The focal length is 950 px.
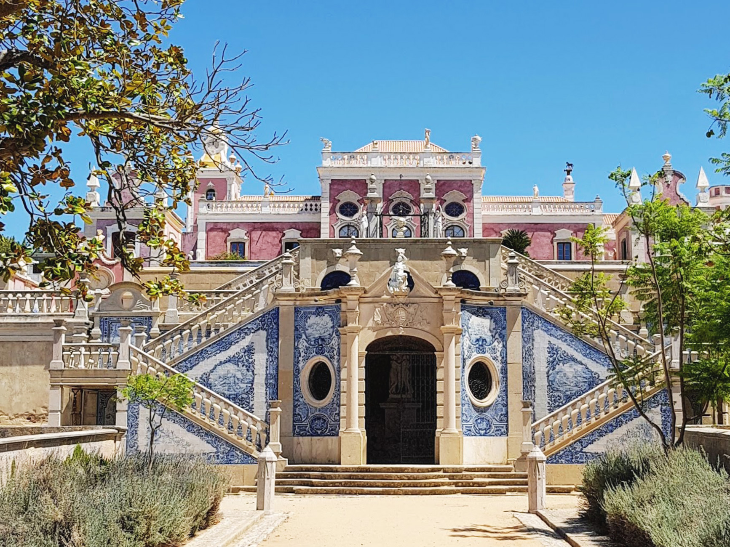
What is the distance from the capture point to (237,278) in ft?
91.3

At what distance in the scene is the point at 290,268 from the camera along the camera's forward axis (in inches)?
846

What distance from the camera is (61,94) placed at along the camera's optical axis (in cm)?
822

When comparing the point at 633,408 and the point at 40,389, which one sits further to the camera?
the point at 40,389

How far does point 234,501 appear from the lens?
17.6 metres

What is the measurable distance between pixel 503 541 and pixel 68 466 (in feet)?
18.3

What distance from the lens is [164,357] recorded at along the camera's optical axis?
21.3m

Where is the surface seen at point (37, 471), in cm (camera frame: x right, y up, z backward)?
(-359, -218, -1045)

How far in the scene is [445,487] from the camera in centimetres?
1859

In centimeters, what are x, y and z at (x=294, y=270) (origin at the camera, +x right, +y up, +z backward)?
(-164, 6, -2217)

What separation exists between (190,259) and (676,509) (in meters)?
35.0

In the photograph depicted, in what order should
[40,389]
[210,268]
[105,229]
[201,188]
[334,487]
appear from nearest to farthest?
[334,487]
[40,389]
[210,268]
[105,229]
[201,188]

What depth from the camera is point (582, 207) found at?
46631mm

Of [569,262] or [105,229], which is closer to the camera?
[569,262]

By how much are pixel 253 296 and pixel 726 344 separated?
45.7 ft

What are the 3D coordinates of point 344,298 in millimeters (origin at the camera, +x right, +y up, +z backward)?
(-442, -559, -20766)

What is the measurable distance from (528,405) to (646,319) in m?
3.07

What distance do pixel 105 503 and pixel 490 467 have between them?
36.2 ft

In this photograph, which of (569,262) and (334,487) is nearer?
(334,487)

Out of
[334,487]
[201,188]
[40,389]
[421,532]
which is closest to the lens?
[421,532]

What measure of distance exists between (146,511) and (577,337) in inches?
485

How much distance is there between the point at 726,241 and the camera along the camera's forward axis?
10159 millimetres

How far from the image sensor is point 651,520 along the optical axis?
32.1ft
